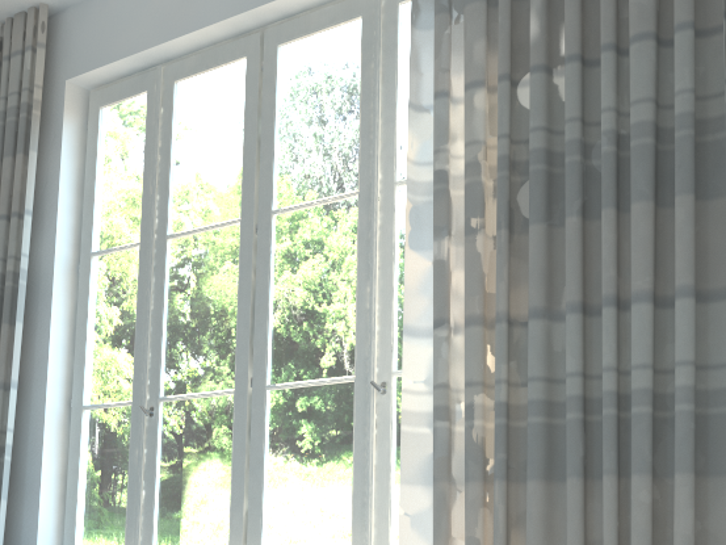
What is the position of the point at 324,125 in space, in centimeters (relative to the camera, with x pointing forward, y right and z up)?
(396, -13, 49)

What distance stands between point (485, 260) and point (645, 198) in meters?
0.50

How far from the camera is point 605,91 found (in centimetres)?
304

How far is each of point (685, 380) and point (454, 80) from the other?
1198 mm

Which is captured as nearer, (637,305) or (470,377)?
(637,305)

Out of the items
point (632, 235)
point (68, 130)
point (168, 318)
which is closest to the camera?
point (632, 235)

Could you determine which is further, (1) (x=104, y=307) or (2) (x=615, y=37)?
(1) (x=104, y=307)

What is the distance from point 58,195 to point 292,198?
118 cm

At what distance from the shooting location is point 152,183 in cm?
445

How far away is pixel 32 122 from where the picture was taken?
4.71 m

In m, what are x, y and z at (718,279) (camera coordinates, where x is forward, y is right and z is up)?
(2.79, 0.86, -0.02)

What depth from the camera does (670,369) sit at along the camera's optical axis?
111 inches

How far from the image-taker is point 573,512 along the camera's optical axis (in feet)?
9.29

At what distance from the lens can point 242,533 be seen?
3.82 metres

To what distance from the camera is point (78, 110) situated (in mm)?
4809

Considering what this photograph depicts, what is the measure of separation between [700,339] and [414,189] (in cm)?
101

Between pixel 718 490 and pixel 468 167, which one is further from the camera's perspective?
pixel 468 167

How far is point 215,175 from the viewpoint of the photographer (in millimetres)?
4259

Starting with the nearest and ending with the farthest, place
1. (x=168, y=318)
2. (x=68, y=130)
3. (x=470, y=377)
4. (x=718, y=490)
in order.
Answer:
(x=718, y=490), (x=470, y=377), (x=168, y=318), (x=68, y=130)

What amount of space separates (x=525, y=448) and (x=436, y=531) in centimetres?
33

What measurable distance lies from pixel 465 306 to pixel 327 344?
0.71m

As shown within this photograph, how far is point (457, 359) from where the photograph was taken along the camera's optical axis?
3.22 m

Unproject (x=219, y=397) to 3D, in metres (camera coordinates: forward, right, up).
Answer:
(4.02, -0.49, -0.43)
